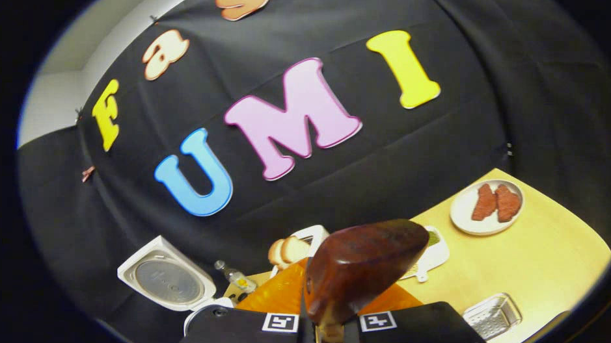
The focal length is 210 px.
**Checking: how far is the spot at (390, 313) from my camera right now (millimeters)? Roughly is fine. Return JSON.**
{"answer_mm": 62}

**what is distance of the spot at (440, 243) to the camera
[millimeters] Roughly is fine. Return JSON.**
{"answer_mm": 394}

**Report the depth value at the spot at (330, 209). [millimeters] Roughly is fine. Return JSON.**
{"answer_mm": 681}

**Please report the distance between the lens and the spot at (161, 116). [millimeters] Roughly is fine. Return JSON.**
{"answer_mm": 619}

